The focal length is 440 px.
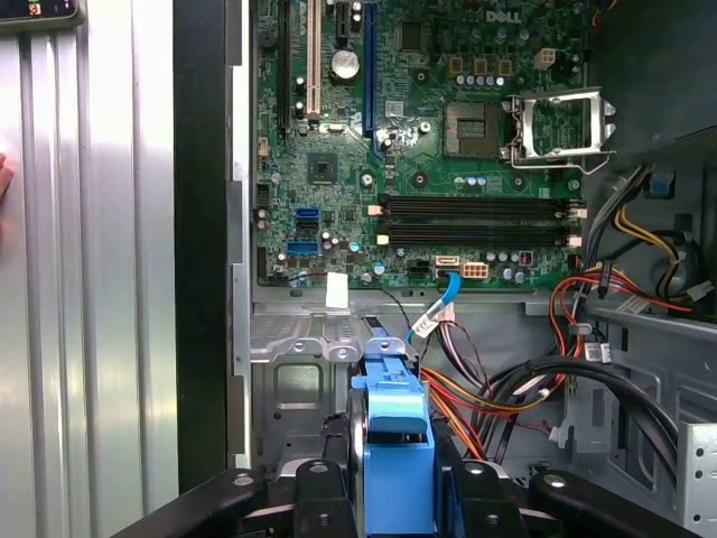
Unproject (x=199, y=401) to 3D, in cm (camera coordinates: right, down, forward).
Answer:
(-6.0, 4.8, 16.8)

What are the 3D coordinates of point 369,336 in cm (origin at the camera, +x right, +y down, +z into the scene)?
(0.5, 3.2, 22.8)

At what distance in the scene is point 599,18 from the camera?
32.3 cm

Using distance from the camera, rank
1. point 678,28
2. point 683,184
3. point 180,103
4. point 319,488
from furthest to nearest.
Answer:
point 683,184 → point 678,28 → point 180,103 → point 319,488

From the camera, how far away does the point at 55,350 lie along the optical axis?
0.330 meters

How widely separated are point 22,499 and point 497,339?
0.383 m

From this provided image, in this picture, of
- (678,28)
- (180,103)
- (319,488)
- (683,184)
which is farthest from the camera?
(683,184)

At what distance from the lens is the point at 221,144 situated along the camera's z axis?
0.164 metres

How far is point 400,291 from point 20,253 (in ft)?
0.932

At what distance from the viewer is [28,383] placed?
32.9 cm

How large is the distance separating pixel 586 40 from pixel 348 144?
0.195 metres

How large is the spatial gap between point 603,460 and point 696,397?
0.332 feet

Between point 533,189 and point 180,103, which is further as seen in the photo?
point 533,189

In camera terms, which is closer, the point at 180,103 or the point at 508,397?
the point at 180,103

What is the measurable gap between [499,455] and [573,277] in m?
0.148

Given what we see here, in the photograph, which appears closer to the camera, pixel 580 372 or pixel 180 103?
pixel 180 103

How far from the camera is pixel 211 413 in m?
0.168

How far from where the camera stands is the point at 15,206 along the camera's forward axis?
324mm

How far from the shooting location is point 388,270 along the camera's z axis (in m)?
0.326

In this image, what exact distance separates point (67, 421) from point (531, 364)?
342 mm

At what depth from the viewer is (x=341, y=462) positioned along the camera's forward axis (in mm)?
120

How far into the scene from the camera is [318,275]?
323 millimetres

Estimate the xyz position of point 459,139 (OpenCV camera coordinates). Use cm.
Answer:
(7.4, -9.9, 32.5)
